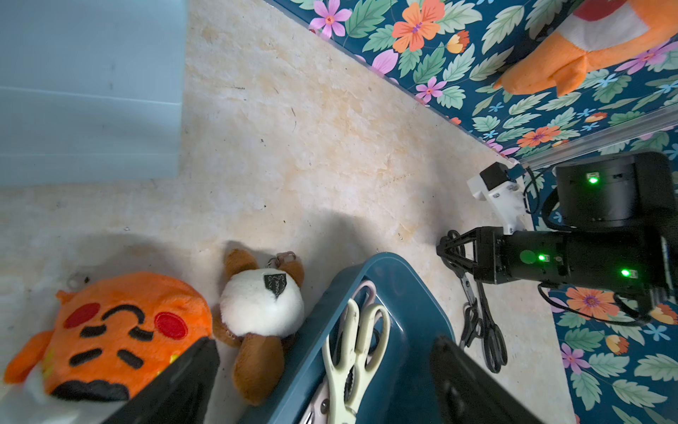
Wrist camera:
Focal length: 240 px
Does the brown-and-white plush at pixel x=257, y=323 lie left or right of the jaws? Left
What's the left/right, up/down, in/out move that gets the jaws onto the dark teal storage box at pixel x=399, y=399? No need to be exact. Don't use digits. Right: eight centimetres, then down: twenty centimetres, then forward: eight centimetres
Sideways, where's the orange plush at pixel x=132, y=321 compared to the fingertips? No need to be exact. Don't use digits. Left: eleven centimetres
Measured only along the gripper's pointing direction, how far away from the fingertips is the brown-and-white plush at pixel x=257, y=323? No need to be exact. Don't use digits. Seven centimetres
